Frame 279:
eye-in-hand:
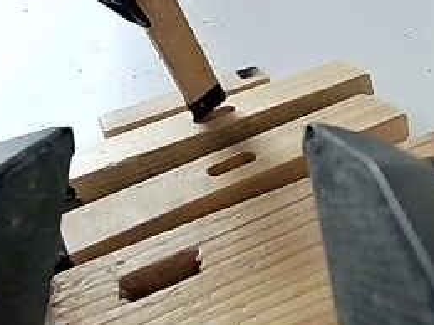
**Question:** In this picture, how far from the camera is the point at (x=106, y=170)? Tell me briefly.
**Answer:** Somewhere near 29.4 cm.

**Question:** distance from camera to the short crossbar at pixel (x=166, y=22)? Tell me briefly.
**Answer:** The short crossbar at pixel (x=166, y=22) sits about 28.5 cm away.

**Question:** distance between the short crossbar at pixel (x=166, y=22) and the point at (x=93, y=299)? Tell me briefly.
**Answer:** It comes to 15.3 cm.

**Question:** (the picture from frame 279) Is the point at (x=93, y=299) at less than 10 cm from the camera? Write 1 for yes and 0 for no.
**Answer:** 0

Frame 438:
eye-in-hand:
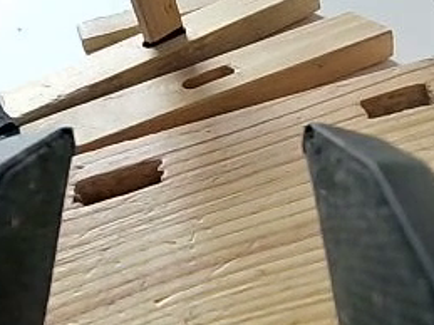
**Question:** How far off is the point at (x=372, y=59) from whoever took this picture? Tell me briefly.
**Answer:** That's 26.2 cm.

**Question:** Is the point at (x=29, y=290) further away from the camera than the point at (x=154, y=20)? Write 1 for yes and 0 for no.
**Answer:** 0

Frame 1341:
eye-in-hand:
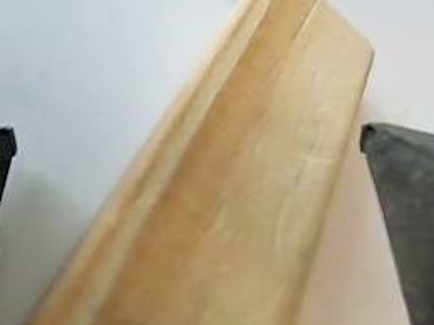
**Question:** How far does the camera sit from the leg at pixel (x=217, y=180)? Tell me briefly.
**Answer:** Maybe 9.7 cm.

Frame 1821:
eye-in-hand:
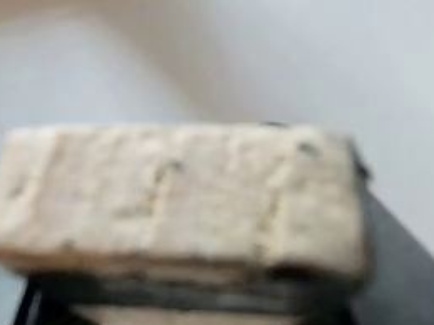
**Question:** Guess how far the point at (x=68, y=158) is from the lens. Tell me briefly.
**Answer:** Roughly 6.2 cm.

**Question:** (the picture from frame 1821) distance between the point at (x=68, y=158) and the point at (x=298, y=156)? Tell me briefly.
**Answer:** Estimated: 2.8 cm.

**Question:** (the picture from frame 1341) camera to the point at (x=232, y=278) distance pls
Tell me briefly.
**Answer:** About 8.9 cm.

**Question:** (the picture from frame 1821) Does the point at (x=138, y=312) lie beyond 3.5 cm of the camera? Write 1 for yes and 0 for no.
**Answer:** 1

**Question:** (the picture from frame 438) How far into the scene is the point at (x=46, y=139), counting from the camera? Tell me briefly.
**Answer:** Estimated at 9.0 cm.

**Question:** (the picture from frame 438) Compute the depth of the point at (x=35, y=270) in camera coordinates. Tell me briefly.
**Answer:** Estimated at 8.3 cm.

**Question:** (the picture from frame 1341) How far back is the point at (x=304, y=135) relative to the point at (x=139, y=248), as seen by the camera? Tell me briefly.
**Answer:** Roughly 3.0 cm farther from the camera.

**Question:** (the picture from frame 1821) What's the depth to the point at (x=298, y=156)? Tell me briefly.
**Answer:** Maybe 6.0 cm.

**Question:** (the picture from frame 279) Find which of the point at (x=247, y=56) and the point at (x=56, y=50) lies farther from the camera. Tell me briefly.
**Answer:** The point at (x=56, y=50) is further away.

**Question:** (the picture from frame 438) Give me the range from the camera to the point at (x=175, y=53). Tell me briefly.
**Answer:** Approximately 27.0 cm.

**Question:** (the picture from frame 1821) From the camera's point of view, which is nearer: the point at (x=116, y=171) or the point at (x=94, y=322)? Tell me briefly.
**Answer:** The point at (x=116, y=171) is the nearer one.

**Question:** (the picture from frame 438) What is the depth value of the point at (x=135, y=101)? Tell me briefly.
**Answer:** 24.6 cm from the camera.

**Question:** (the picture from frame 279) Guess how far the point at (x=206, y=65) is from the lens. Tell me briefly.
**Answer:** About 30.5 cm from the camera.

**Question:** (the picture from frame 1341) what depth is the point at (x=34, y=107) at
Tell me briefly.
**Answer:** Estimated at 10.4 cm.

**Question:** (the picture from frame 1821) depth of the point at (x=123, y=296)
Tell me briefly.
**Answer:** It's about 6.6 cm away.

